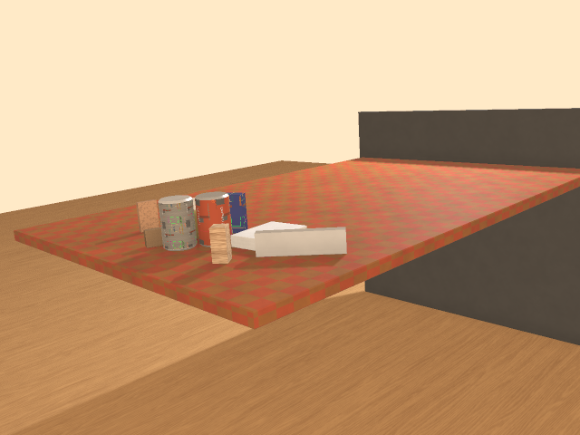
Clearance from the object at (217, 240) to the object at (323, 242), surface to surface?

Approximately 1.9 inches

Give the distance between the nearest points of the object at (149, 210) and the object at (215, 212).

Approximately 7.9 inches

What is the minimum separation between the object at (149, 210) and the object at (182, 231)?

Approximately 6.5 inches

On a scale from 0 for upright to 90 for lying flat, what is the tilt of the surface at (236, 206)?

Approximately 0 degrees

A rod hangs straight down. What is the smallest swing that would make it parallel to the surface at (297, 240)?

Approximately 0 degrees

